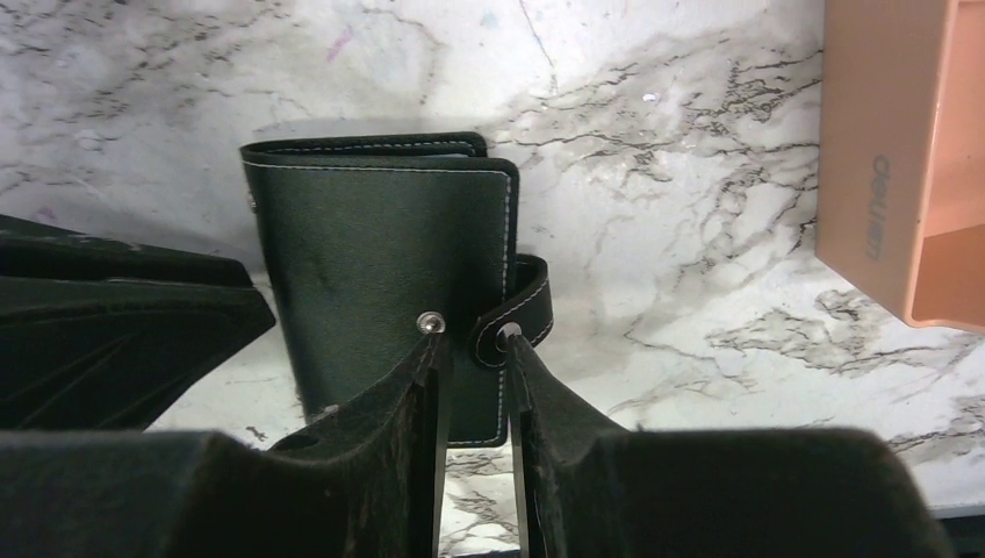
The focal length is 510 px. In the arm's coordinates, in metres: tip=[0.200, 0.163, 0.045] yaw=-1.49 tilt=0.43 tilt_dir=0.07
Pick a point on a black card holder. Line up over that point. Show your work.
Black card holder: pixel (385, 208)
Going straight down, the gripper lands at: (477, 341)
Offset right in the picture ≈ -0.026 m
Offset up in the picture ≈ 0.038 m
Picture right, in the arm's axes = (cos(yaw), sin(yaw)) = (cos(-1.49), sin(-1.49)) = (0.081, -0.997)
Picture up, in the arm's axes = (-sin(yaw), cos(yaw)) = (0.997, 0.081)
Move = offset right × picture right + offset up × picture up = -0.026 × (0.081, -0.997) + 0.038 × (0.997, 0.081) = (0.036, 0.029) m
Target = tip + move = (0.200, 0.163) + (0.036, 0.029) = (0.236, 0.192) m
Distance to move = √(0.036² + 0.029²) = 0.046 m
Lined up already (within 0.02 m)? 0.046 ≥ 0.02, so no
